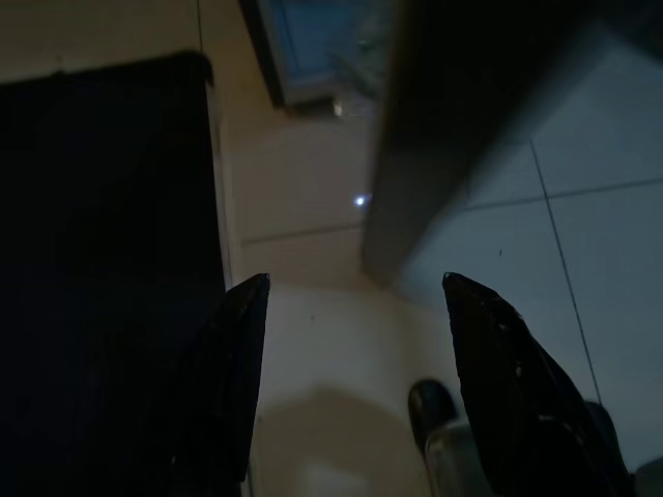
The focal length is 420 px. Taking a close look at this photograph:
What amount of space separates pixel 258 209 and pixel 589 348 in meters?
0.604

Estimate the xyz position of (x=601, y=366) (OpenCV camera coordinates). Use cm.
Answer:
(42.2, 19.4, 66.5)

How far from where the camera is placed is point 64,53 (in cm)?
85.0

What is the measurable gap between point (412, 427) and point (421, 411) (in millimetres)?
32

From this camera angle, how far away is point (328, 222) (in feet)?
2.451

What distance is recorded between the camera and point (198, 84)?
0.817 metres

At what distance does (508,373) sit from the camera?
0.242 feet

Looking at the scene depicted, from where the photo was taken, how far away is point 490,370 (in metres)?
0.081

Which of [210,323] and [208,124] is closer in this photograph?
[210,323]

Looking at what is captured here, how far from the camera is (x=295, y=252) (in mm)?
737

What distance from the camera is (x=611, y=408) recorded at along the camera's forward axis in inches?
25.45

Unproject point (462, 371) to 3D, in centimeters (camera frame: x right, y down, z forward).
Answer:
(2.9, 2.9, 9.7)

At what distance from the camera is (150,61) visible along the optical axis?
2.733 ft

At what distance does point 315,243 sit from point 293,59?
0.307 m

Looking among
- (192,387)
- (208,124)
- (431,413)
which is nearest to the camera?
(192,387)

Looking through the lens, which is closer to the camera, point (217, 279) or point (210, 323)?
point (210, 323)

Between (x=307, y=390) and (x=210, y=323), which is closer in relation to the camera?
(x=210, y=323)

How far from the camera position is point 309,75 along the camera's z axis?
2.328ft

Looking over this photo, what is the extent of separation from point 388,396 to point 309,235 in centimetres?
30.0

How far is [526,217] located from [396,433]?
0.427 metres

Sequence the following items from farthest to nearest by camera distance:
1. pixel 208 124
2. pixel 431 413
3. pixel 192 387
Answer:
pixel 208 124, pixel 431 413, pixel 192 387

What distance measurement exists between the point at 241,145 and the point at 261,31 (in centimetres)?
24.4

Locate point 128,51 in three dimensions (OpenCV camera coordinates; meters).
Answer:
(-0.424, -0.393, 0.841)
